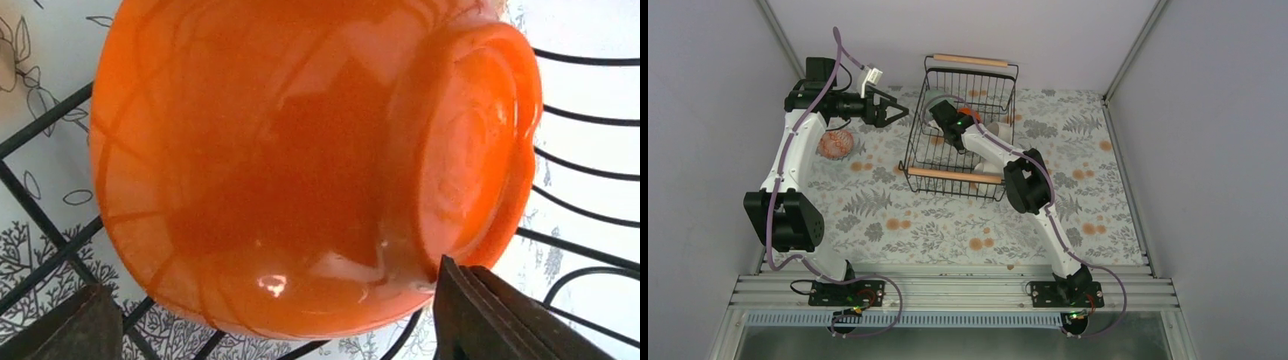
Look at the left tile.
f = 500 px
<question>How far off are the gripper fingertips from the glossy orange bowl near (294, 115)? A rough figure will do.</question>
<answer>roughly 4 centimetres</answer>
